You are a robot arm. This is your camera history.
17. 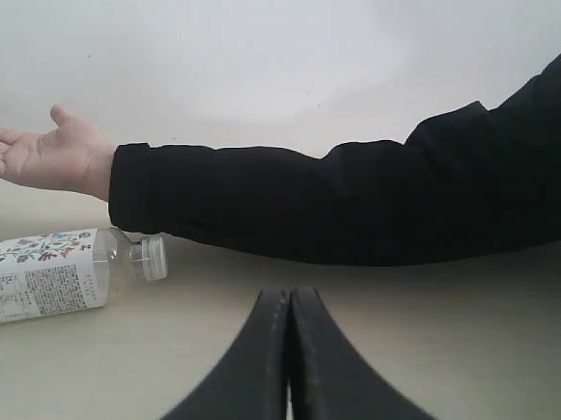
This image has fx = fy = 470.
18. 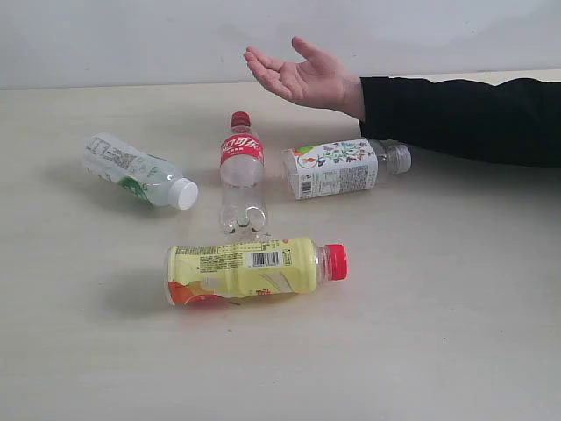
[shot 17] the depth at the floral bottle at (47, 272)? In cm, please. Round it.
40

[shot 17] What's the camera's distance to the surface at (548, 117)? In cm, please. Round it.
34

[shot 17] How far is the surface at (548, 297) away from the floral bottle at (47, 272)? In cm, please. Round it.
43

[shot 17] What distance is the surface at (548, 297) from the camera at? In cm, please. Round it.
42

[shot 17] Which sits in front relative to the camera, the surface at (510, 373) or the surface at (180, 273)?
surface at (510, 373)

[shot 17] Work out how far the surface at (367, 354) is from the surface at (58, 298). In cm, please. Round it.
26

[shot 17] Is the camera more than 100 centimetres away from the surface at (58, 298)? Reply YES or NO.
NO.

